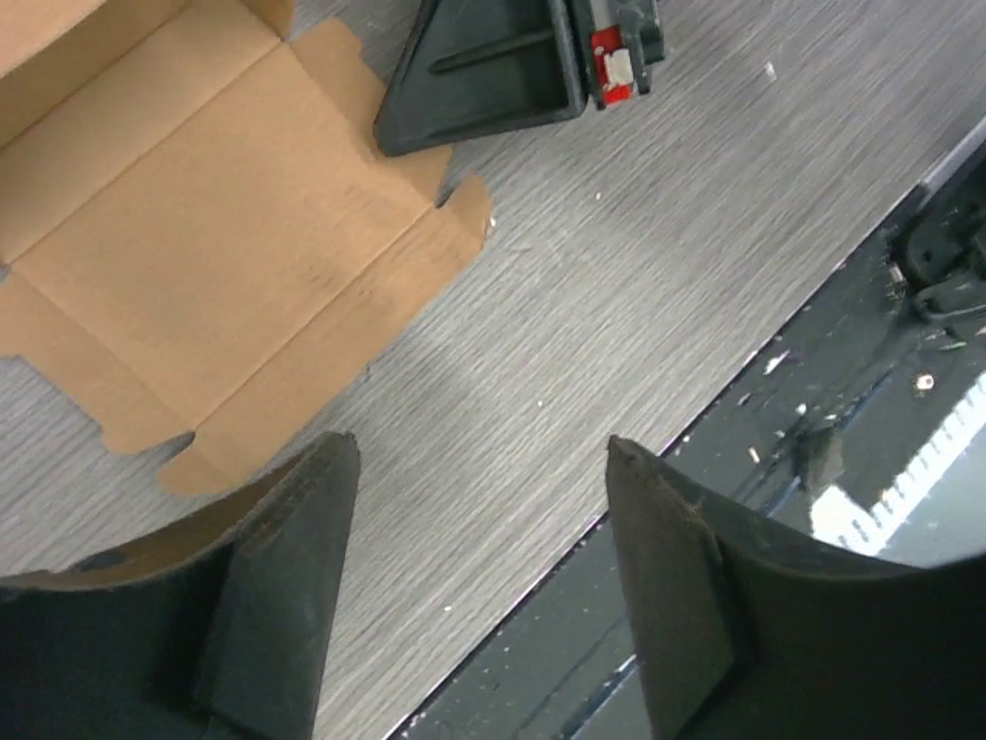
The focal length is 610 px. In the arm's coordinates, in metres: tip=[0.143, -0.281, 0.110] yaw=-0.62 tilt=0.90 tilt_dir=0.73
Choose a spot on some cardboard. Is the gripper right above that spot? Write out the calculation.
Cardboard: at (217, 247)
Spot straight below the gripper: (419, 418)
Gap right in the image ≈ -0.074 m
Gap up in the image ≈ 0.064 m
Image right, in the arm's axes = (cos(yaw), sin(yaw)) = (cos(-0.62), sin(-0.62)) = (0.814, -0.581)
Image up, in the arm's axes = (-sin(yaw), cos(yaw)) = (0.581, 0.814)
Move = gap right * image right + gap up * image up = -0.074 * (0.814, -0.581) + 0.064 * (0.581, 0.814) = (-0.023, 0.095) m
Target = tip + move = (0.143, -0.281) + (-0.023, 0.095) = (0.120, -0.186) m
Length of the move = sqrt((-0.023)^2 + 0.095^2) = 0.098 m
Lined up (within 0.02 m)? 0.098 >= 0.02, so no
